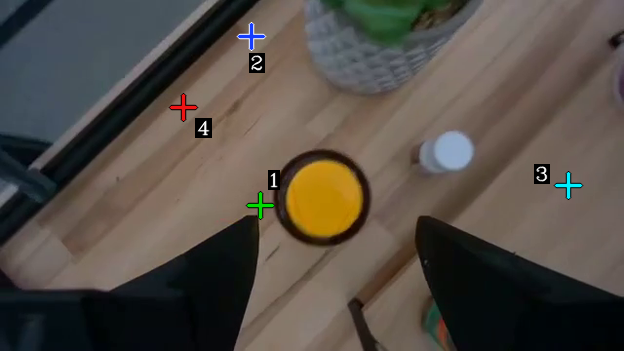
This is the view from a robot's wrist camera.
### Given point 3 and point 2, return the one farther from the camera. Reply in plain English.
Comparing point 2 and point 3, the more distant object is point 2.

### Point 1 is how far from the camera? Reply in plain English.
Point 1 lies at roughly 32.8 centimetres from the camera.

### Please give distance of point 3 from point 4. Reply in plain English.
The real-world distance between point 3 and point 4 is approximately 38.6 centimetres.

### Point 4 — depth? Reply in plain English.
The camera is separated from point 4 by 33.2 centimetres.

